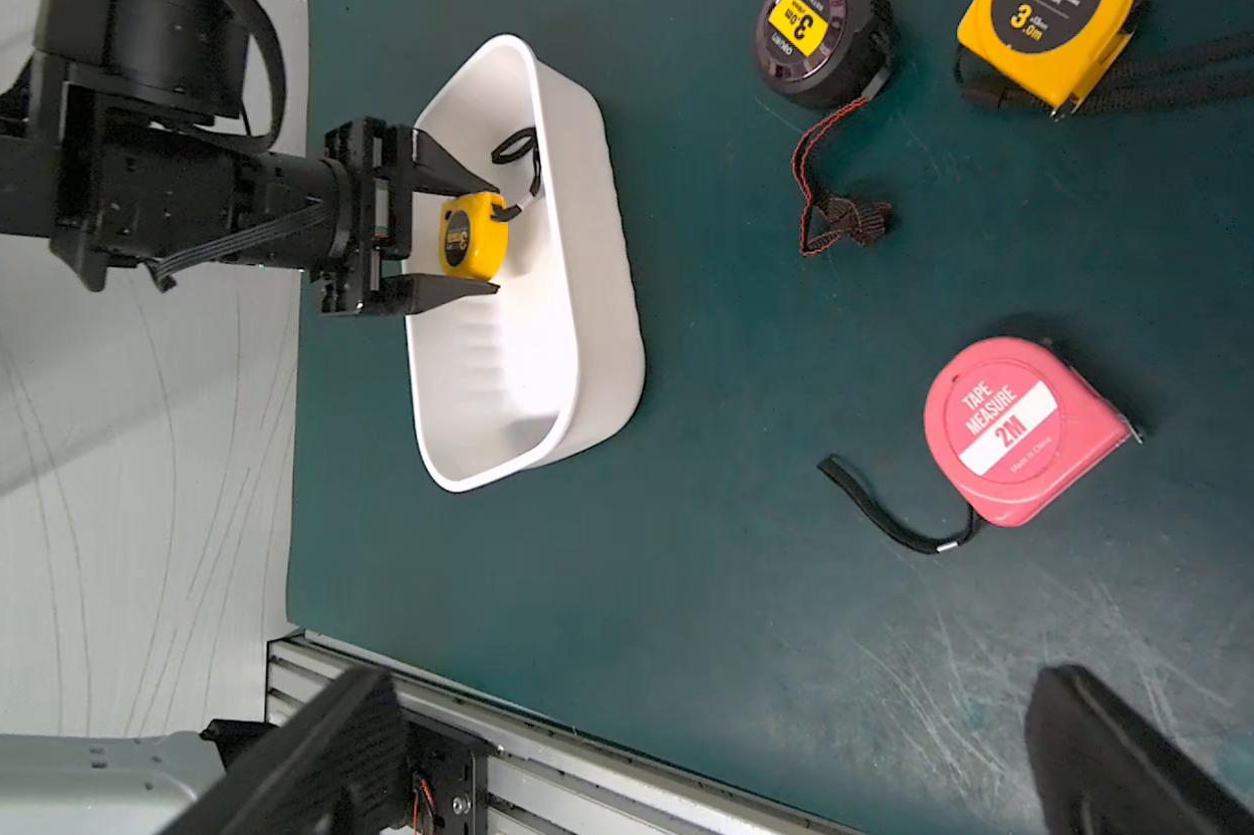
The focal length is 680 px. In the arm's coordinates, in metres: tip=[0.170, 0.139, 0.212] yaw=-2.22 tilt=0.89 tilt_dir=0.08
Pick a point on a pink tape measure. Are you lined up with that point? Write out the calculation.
Pink tape measure: pixel (1021, 426)
Spot straight below the gripper: (1056, 548)
Offset right in the picture ≈ -0.003 m
Offset up in the picture ≈ 0.042 m
Picture right, in the arm's axes = (cos(yaw), sin(yaw)) = (cos(-2.22), sin(-2.22)) = (-0.605, -0.797)
Picture up, in the arm's axes = (-sin(yaw), cos(yaw)) = (0.797, -0.605)
Move = offset right * picture right + offset up * picture up = -0.003 * (-0.605, -0.797) + 0.042 * (0.797, -0.605) = (0.035, -0.023) m
Goal = tip + move = (0.170, 0.139) + (0.035, -0.023) = (0.205, 0.116) m
Distance to move = sqrt(0.035^2 + (-0.023)^2) = 0.042 m
Lined up (within 0.02 m)? 0.042 >= 0.02, so no
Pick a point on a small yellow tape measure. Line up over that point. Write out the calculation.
Small yellow tape measure: pixel (1048, 24)
Spot straight below the gripper: (1056, 548)
Offset right in the picture ≈ 0.017 m
Offset up in the picture ≈ 0.178 m
Picture right, in the arm's axes = (cos(yaw), sin(yaw)) = (cos(-2.22), sin(-2.22)) = (-0.605, -0.797)
Picture up, in the arm's axes = (-sin(yaw), cos(yaw)) = (0.797, -0.605)
Move = offset right * picture right + offset up * picture up = 0.017 * (-0.605, -0.797) + 0.178 * (0.797, -0.605) = (0.132, -0.121) m
Goal = tip + move = (0.170, 0.139) + (0.132, -0.121) = (0.302, 0.018) m
Distance to move = sqrt(0.132^2 + (-0.121)^2) = 0.179 m
Lined up already (within 0.02 m)? 0.179 >= 0.02, so no
